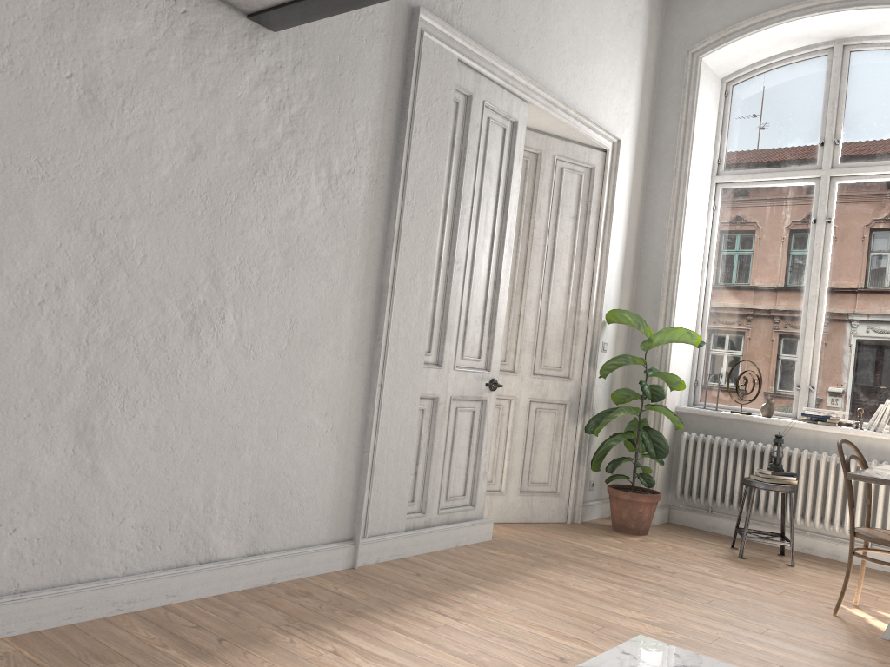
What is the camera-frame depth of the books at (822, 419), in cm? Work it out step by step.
Edge pixels: (801, 417), (839, 420)
Real size parallel to the image plane ≈ 28.5 cm
Size in the image = √((839 - 801)² + (420 - 417)²) = 38 px
Focal length ≈ 770 px
Distance from the camera = focal length × real size / size in the image = 770 × 28.5 / 38 = 577.5 cm
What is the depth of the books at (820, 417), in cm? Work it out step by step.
Edge pixels: (801, 417), (840, 417)
Real size parallel to the image plane ≈ 28.7 cm
Size in the image = 840 - 801 = 39 px
Distance from the camera = focal length × real size / size in the image = 770 × 28.7 / 39 = 566.6 cm
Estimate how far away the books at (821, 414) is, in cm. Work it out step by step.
Edge pixels: (801, 412), (837, 415)
Real size parallel to the image plane ≈ 26.6 cm
Size in the image = √((837 - 801)² + (415 - 412)²) = 36 px
Distance from the camera = focal length × real size / size in the image = 770 × 26.6 / 36 = 568.9 cm
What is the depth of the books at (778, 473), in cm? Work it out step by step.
Edge pixels: (755, 471), (796, 474)
Real size parallel to the image plane ≈ 28.7 cm
Size in the image = √((796 - 755)² + (474 - 471)²) = 41 px
Distance from the camera = focal length × real size / size in the image = 770 × 28.7 / 41 = 539.0 cm
